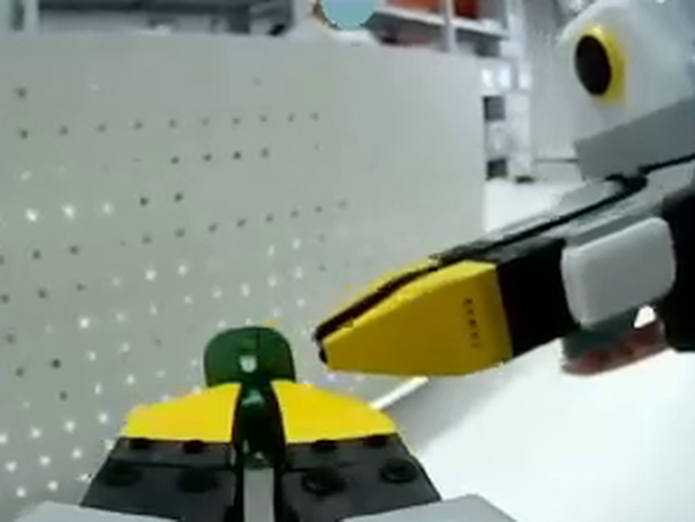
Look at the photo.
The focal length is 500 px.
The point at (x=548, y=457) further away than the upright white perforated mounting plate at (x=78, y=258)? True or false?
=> True.
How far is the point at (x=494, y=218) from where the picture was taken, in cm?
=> Roughly 141.0 cm from the viewpoint.
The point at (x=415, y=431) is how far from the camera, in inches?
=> I'd estimate 19.0 in.
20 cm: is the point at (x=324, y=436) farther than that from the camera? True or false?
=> False.
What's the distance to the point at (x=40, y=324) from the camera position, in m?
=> Maybe 0.278 m.
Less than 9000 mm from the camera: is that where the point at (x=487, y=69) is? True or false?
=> True.
